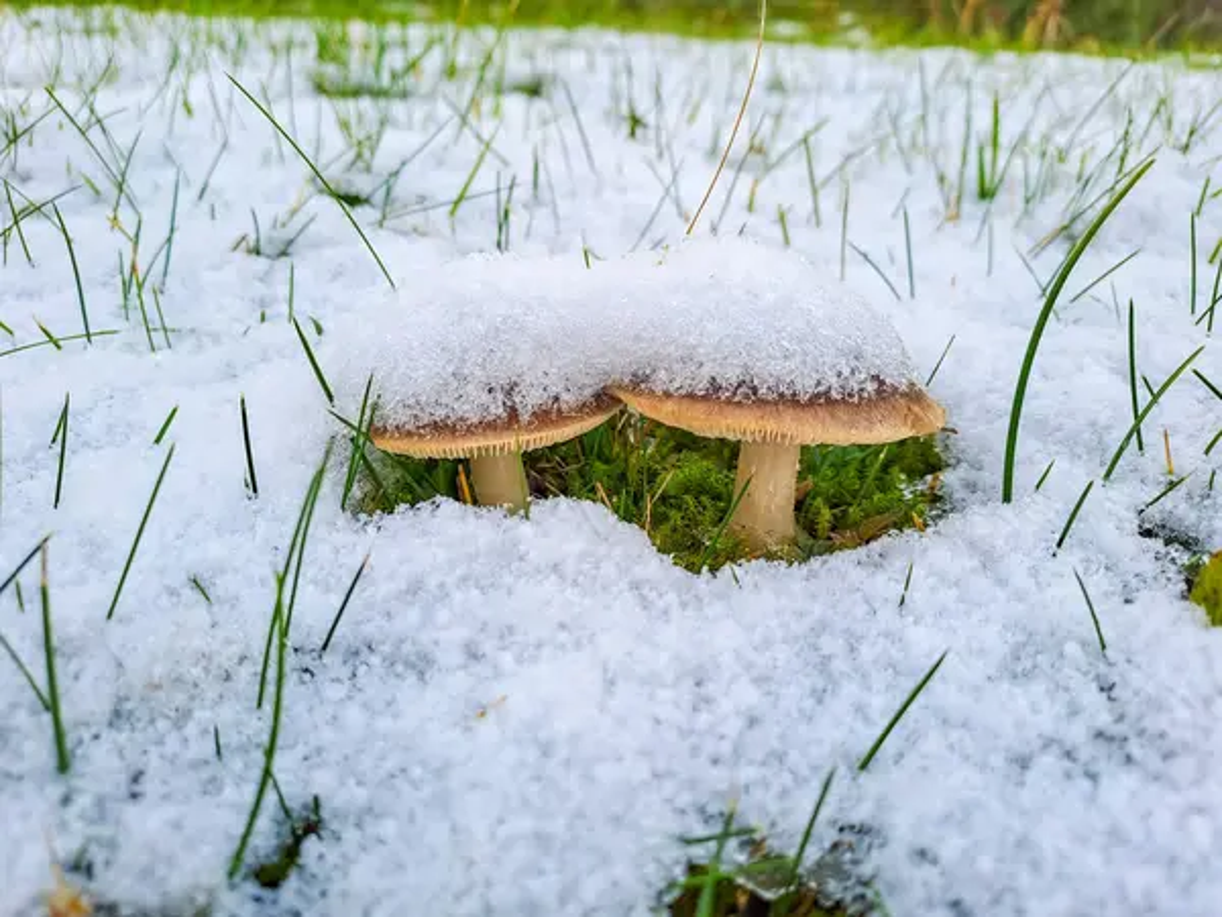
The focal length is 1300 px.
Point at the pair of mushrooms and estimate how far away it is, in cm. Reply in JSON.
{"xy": [695, 416], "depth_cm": 26.6}
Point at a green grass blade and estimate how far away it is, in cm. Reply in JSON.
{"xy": [1043, 322], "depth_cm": 27.6}
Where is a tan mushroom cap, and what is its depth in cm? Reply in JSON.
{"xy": [795, 418], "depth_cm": 26.6}
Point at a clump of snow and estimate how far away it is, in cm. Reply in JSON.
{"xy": [612, 335], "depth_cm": 28.2}
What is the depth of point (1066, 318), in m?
0.369
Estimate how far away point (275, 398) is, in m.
0.310
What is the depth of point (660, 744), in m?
0.238
